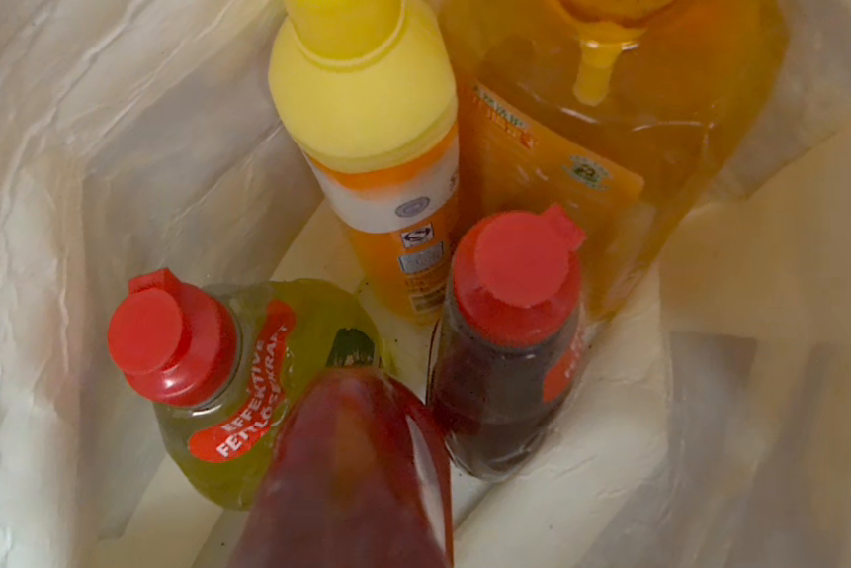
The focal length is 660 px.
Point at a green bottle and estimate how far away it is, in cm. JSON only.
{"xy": [227, 352], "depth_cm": 17.0}
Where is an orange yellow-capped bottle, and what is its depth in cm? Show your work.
Position in the image: (359, 59)
Edge pixels: (288, 130), (452, 77)
Size in the image = sqrt((452 - 288)^2 + (130 - 77)^2) = 172 px
Actual size: about 4.5 cm
Distance = focal length * actual size / size in the image = 660 * 4.5 / 172 = 17.3 cm
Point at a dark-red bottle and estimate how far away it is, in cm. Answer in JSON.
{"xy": [510, 343], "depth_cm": 16.3}
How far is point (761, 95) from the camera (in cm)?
18.1
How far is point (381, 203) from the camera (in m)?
0.20
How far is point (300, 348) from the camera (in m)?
0.20
